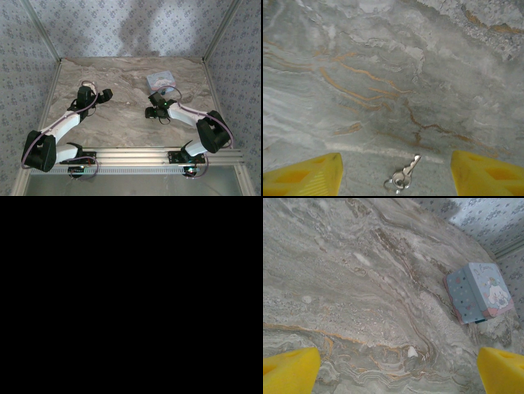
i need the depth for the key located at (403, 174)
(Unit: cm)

12.1

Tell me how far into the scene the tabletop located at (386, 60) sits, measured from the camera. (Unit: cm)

11.1

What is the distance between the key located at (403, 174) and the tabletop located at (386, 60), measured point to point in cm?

8.4

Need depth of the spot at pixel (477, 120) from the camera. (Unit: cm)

10.6

